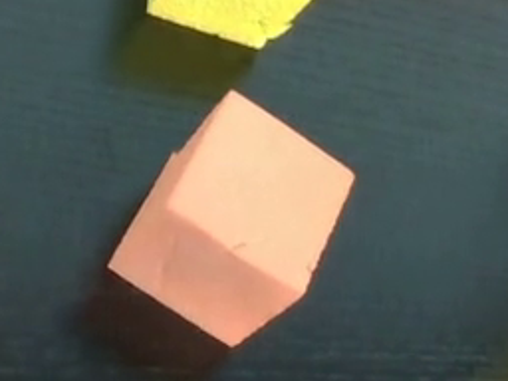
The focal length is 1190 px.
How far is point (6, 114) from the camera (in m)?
0.293
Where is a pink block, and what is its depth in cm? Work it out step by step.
Location: (231, 231)
Edge pixels: (180, 315), (296, 132)
Size in pixels = √((296 − 180)² + (315 − 132)²) = 217 px
True size ≈ 5.1 cm
Depth = focal length × true size ÷ size in pixels = 1190 × 5.1 ÷ 217 = 28.0 cm
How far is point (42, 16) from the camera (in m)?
0.311
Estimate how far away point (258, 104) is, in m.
0.332
